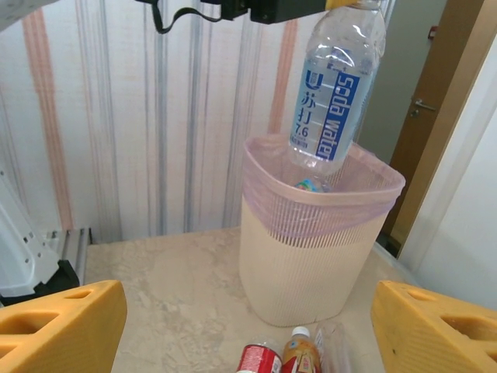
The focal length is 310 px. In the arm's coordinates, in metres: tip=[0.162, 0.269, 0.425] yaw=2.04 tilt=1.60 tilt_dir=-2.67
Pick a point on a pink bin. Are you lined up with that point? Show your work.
Pink bin: at (311, 265)
Going straight down, the gripper lands: below the picture
Error right in the picture ~ 0.132 m
Error up in the picture ~ 0.328 m
Picture right, in the arm's axes = (cos(yaw), sin(yaw)) = (cos(2.04), sin(2.04)) = (-0.452, 0.892)
Picture up, in the arm's axes = (-sin(yaw), cos(yaw)) = (-0.892, -0.452)
Move = error right * picture right + error up * picture up = 0.132 * (-0.452, 0.892) + 0.328 * (-0.892, -0.452) = (-0.352, -0.031) m
Target = tip + move = (0.162, 0.269) + (-0.352, -0.031) = (-0.190, 0.238) m
Length of the move = sqrt((-0.352)**2 + (-0.031)**2) = 0.353 m
Lined up (within 0.02 m)? 0.353 >= 0.02, so no
